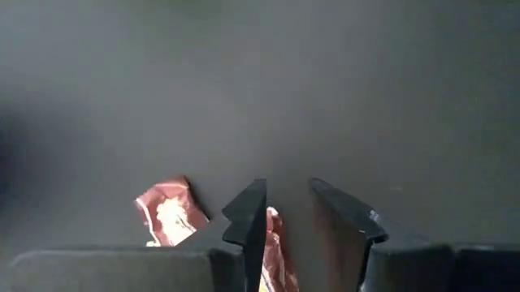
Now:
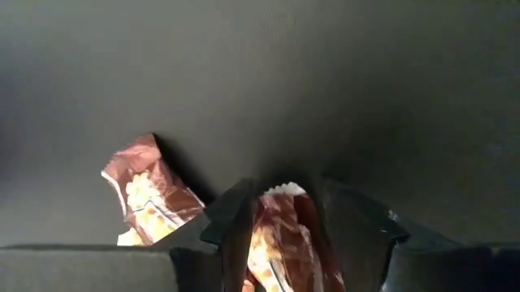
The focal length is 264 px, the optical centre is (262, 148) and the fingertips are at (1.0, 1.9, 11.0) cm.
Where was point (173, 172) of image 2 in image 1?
[193, 200]
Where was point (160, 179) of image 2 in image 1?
[186, 202]
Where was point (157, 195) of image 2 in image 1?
[182, 211]
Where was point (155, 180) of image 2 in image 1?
[182, 202]
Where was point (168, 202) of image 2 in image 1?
[190, 217]
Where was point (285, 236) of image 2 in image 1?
[271, 249]
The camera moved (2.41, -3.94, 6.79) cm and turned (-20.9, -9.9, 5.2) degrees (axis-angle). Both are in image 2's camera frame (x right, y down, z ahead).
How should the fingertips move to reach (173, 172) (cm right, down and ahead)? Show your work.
Same point in image 1: (193, 200)
Lens distortion: small
Without the rotation = (193, 200) rotated by (20.9, 9.9, -5.2) degrees = (241, 106)
Disparity in x = 241 - 173 = 68 px
Pixels from centre = 241 - 262 = -21 px
Depth = (focal length * move right - pixels from centre * move ahead) / disparity = (264 * 2.41 - (-21) * 6.79) / 68 = (636.24 - (-142.59)) / 68 = 778.83 / 68 = 11.5 cm
Right of the camera = (x - centre x) * depth / focal length = (173 - 262) * 11.5 / 264 = -3.9 cm
Down from the camera = (y - centre y) * depth / focal length = (172 - 148) * 11.5 / 264 = 1.0 cm
Offset = (right, down, depth) - fingertips = (-3.9, 1.0, 11.5) - (1.0, 1.9, 11.0) = (-4.9, -0.9, 0.5) cm
Between the fingers? maybe
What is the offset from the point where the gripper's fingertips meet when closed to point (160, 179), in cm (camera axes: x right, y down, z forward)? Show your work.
Same point in image 1: (186, 202)
Lens distortion: small
Without the rotation = (186, 202) rotated by (20.9, 9.9, -5.2) degrees = (235, 109)
Disparity in x = 235 - 160 = 75 px
Pixels from centre = 235 - 262 = -27 px
Depth = (focal length * move right - pixels from centre * move ahead) / disparity = (264 * 2.41 - (-27) * 6.79) / 75 = (636.24 - (-183.33)) / 75 = 819.57 / 75 = 10.9 cm
Right of the camera = (x - centre x) * depth / focal length = (160 - 262) * 10.9 / 264 = -4.2 cm
Down from the camera = (y - centre y) * depth / focal length = (179 - 148) * 10.9 / 264 = 1.3 cm
Offset = (right, down, depth) - fingertips = (-4.2, 1.3, 10.9) - (1.0, 1.9, 11.0) = (-5.2, -0.6, -0.1) cm
Between the fingers? no
